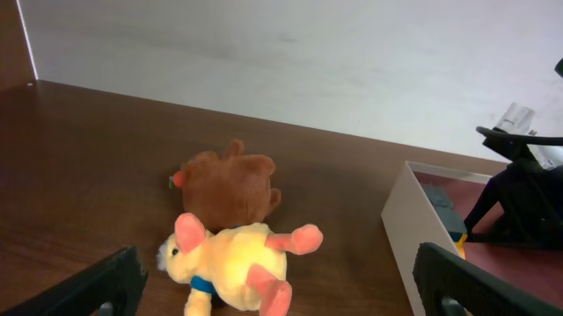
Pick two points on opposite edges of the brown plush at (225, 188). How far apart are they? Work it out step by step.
True size ≈ 10.2 cm
Opposite edges: (184, 205), (273, 170)
Apparent size = √((273 − 184)² + (205 − 170)²) = 96 px
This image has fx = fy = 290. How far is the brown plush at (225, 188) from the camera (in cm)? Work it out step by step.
Depth = focal length × true size / apparent size = 290 × 10.2 / 96 = 30.8 cm
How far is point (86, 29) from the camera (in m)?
0.560
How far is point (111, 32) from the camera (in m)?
0.560
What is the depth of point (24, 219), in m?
0.296
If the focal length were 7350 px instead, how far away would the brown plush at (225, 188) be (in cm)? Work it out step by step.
Depth = focal length × true size / apparent size = 7350 × 10.2 / 96 = 780.9 cm
